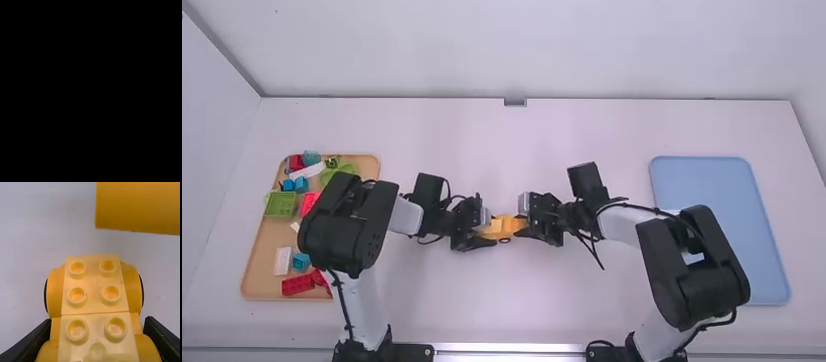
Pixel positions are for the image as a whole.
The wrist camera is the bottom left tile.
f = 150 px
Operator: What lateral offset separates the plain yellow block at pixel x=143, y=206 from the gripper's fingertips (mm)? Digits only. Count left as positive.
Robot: -14
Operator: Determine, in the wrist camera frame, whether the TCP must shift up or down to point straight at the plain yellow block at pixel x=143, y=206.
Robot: up
